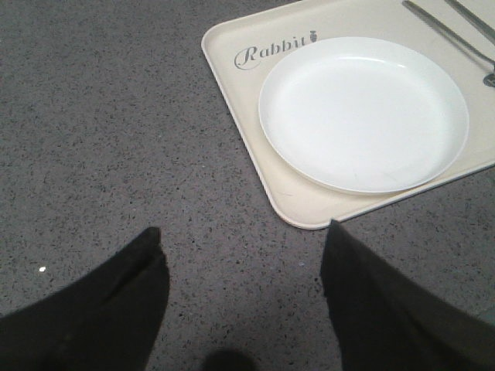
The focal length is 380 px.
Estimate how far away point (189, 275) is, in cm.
28.9
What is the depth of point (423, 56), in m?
0.381
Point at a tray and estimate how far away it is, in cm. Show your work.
Location: (243, 48)
Opposite edges: (242, 136), (467, 53)
Size in the image = sqrt((467 - 242)**2 + (136 - 53)**2) = 240 px
Actual size ~ 25.2 cm
Distance = focal length * actual size / size in the image = 380 * 25.2 / 240 = 39.9 cm
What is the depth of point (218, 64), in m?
0.411
